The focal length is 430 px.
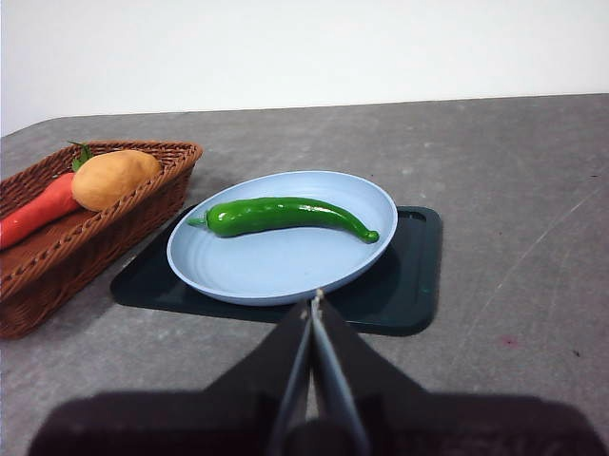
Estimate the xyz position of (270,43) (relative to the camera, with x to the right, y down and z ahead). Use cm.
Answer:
(-6.9, -30.9, 72.2)

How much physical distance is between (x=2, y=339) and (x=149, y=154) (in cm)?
24.8

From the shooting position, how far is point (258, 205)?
0.40 meters

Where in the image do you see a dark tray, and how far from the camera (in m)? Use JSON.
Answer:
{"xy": [405, 285], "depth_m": 0.321}

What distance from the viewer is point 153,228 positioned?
441 millimetres

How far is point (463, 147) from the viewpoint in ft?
1.72

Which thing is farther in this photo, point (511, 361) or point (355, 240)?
point (355, 240)

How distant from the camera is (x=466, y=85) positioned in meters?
0.67

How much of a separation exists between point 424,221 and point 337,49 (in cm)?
42.0

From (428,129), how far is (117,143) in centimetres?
40.3

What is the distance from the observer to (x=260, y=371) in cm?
8.6

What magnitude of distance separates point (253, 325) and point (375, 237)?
0.12 m

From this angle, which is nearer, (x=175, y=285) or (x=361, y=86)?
(x=175, y=285)

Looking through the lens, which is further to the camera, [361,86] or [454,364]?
[361,86]

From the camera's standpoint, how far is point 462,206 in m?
0.41

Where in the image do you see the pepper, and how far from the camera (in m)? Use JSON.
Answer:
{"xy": [286, 215], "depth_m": 0.396}

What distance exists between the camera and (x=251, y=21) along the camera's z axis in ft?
2.33

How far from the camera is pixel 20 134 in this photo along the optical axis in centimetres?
87.7

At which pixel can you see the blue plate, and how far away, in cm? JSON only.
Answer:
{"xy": [276, 271], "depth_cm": 35.4}

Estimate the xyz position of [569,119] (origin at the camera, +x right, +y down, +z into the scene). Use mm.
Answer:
(330, -138, 553)
